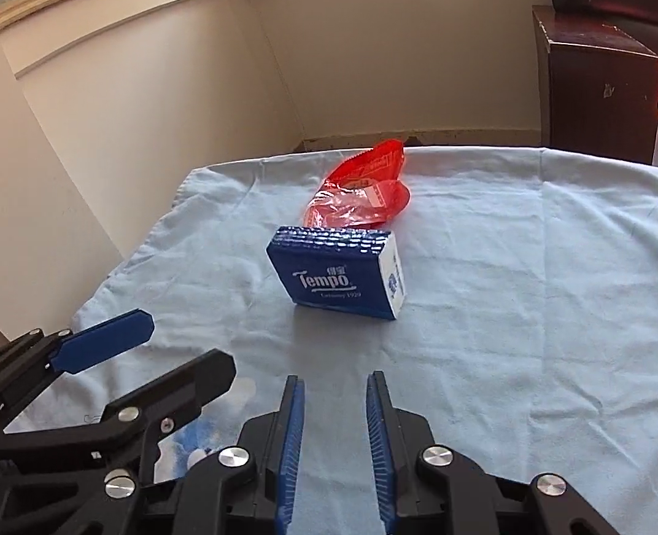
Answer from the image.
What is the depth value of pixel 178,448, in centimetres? 19.4 centimetres.
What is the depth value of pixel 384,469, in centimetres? 7.6 centimetres.
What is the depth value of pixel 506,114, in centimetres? 115.2 centimetres.
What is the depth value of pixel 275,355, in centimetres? 23.1 centimetres.
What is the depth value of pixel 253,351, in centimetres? 23.8 centimetres.
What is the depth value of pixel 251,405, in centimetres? 20.6 centimetres.
